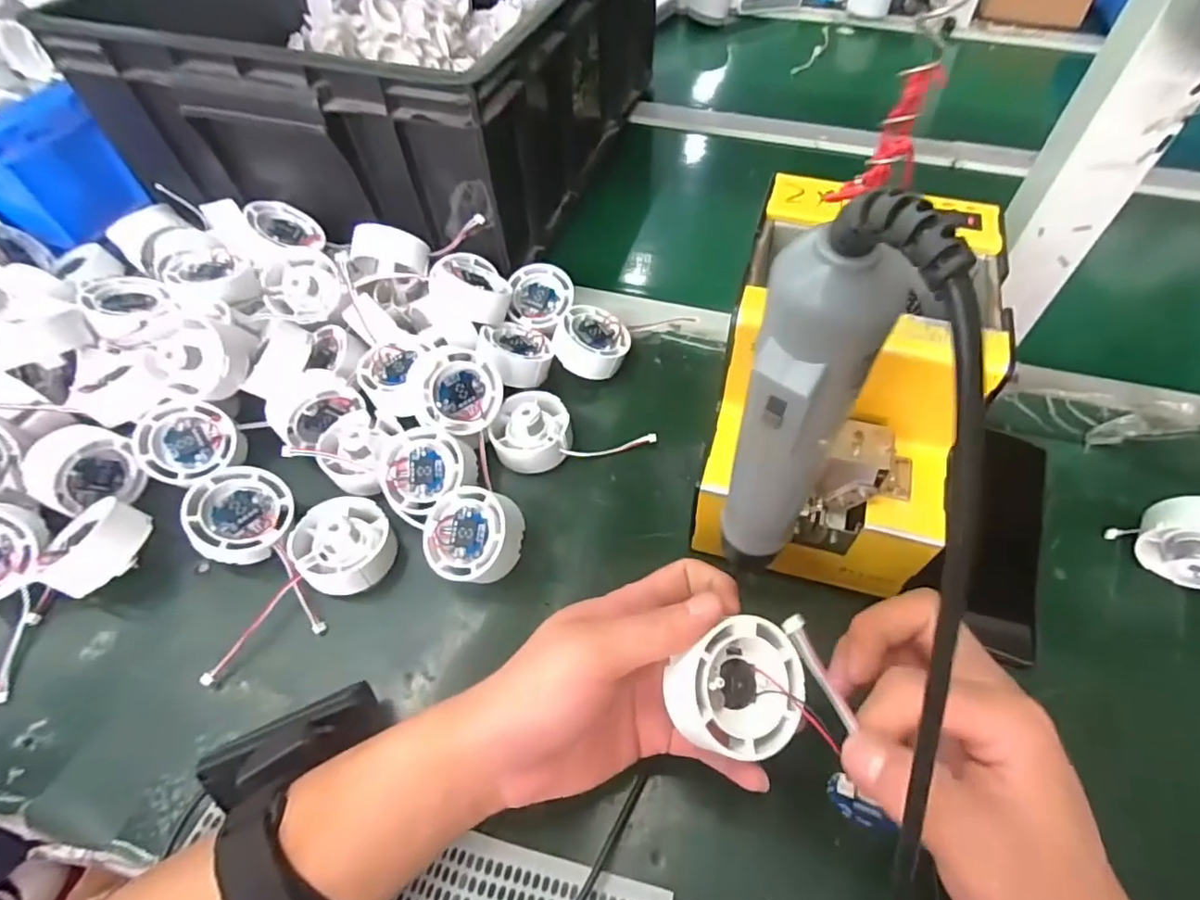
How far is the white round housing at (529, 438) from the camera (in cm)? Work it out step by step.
Edges: (487, 434), (572, 434)
True size ~ 5.8 cm
Apparent size = 572 - 487 = 85 px
Focal length ~ 590 px
Depth = focal length * true size / apparent size = 590 * 5.8 / 85 = 40.3 cm
